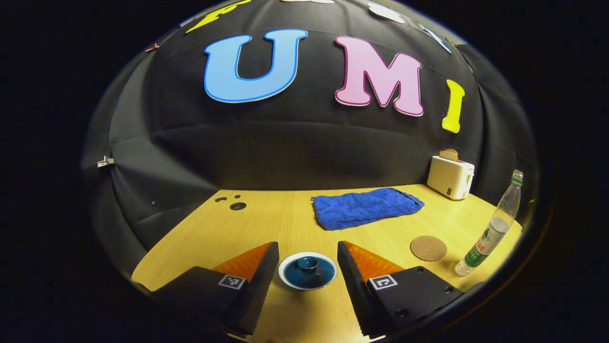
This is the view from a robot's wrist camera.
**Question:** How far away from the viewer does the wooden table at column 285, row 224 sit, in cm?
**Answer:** 37.3 cm.

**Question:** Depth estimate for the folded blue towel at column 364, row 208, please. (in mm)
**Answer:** 391 mm.

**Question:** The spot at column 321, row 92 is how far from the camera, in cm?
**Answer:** 37.1 cm.

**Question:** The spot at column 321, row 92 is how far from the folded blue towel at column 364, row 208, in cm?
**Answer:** 39.0 cm.

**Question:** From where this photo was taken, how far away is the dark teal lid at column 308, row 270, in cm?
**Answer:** 14.2 cm.

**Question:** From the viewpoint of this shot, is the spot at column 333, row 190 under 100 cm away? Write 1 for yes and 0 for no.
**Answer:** 1

